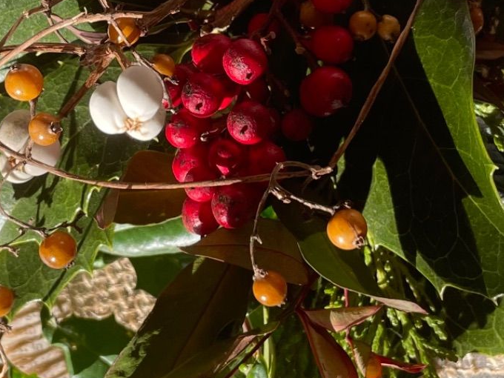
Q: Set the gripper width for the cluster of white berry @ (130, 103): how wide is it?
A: Roughly 1.8 centimetres
